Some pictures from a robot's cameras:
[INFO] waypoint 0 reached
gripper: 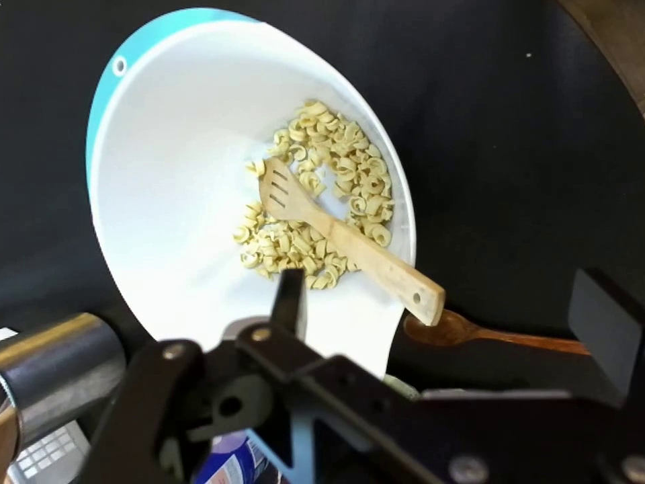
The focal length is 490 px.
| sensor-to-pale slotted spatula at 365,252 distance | 0.37 meters |
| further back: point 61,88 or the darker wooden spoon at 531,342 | point 61,88 |
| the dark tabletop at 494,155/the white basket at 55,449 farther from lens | the white basket |
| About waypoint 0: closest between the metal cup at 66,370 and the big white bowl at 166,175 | the big white bowl |
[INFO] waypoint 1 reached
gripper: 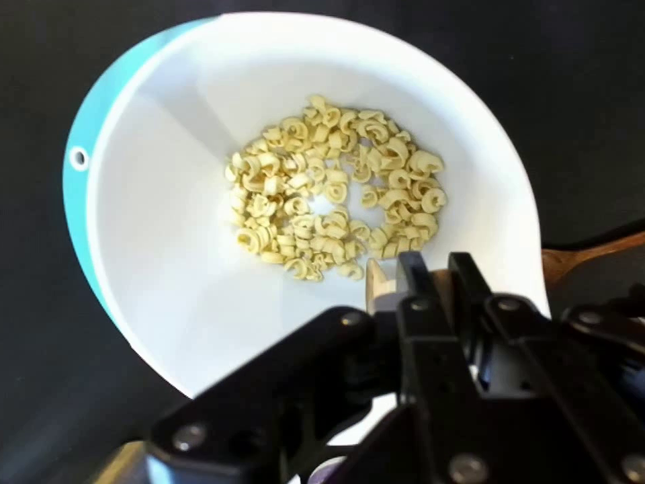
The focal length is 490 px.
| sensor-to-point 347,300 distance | 0.44 meters |
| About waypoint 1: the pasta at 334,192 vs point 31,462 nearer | the pasta at 334,192 |
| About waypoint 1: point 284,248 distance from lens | 0.46 meters |
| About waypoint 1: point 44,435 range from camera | 0.64 meters |
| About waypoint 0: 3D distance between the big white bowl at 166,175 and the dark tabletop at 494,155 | 0.31 meters |
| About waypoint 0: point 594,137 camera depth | 0.41 meters |
